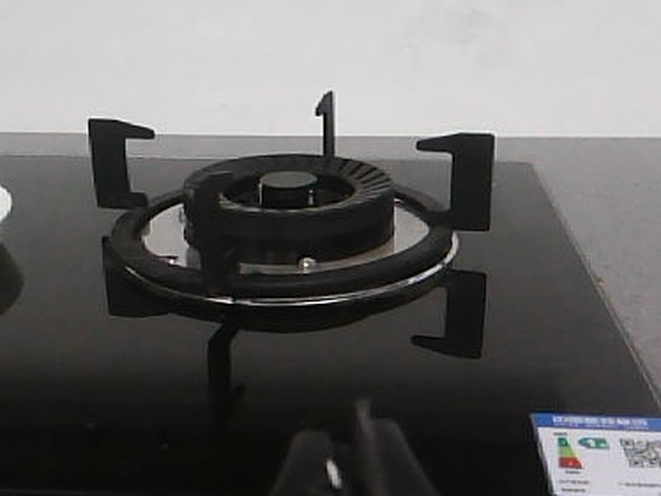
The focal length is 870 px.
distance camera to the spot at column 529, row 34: 69 cm
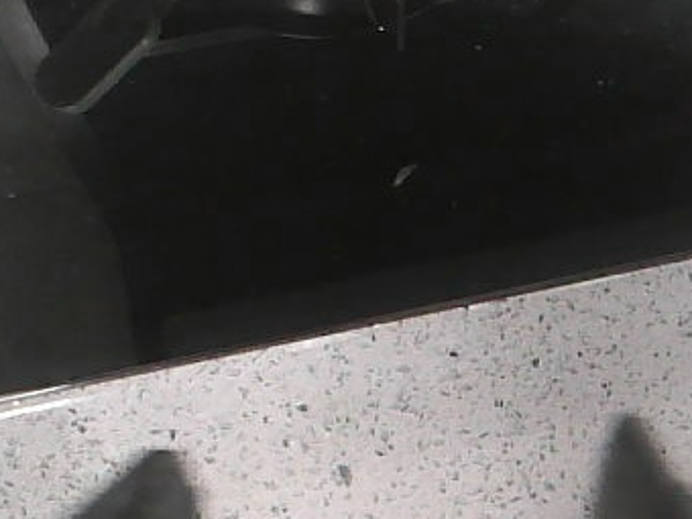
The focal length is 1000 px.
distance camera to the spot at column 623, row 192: 31 cm
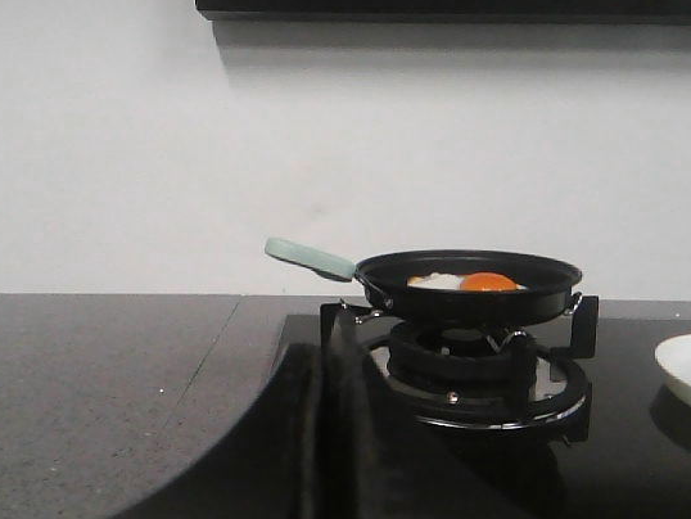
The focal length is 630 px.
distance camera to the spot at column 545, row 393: 45 cm
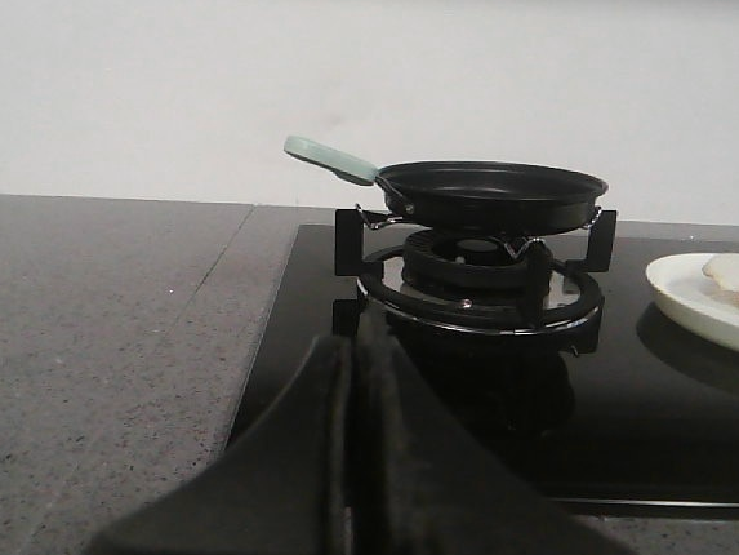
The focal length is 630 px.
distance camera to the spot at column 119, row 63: 68 cm
